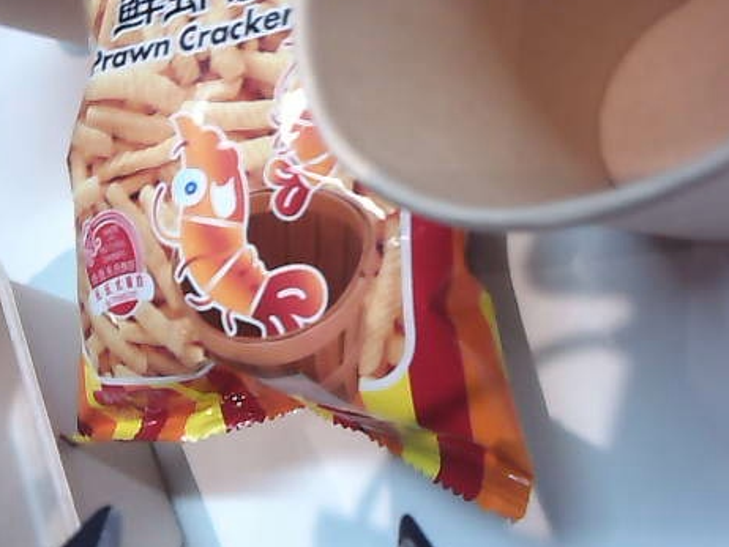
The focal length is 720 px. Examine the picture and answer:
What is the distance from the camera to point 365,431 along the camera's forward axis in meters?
0.180

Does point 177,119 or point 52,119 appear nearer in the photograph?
point 177,119

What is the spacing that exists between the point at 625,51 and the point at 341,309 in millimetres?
85

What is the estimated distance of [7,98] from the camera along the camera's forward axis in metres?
0.348

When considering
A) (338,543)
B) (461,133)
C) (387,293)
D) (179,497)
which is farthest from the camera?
(179,497)

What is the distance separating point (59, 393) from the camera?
0.727ft

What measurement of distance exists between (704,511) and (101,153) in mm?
159

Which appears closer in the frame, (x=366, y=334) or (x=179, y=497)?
(x=366, y=334)

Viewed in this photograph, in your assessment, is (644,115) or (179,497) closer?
(644,115)

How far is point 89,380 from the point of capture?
0.651 ft

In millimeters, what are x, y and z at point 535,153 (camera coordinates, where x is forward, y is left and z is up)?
(139, -33, 23)

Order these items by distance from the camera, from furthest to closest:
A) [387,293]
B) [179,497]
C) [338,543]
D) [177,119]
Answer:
[179,497] > [338,543] > [177,119] > [387,293]

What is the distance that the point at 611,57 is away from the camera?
0.525ft

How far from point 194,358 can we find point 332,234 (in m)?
0.047

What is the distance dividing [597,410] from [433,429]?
1.50 inches

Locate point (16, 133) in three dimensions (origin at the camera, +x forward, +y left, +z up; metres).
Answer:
(0.338, 0.169, 0.068)

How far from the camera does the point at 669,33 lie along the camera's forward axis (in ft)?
0.520

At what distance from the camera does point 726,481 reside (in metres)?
0.146

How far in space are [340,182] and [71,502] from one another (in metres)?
0.121

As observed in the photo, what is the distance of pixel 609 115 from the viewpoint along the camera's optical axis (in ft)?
0.539

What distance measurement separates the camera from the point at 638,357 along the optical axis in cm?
15.8

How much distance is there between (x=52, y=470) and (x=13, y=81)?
226mm

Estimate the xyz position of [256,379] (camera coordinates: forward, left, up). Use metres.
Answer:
(0.168, 0.025, -0.025)
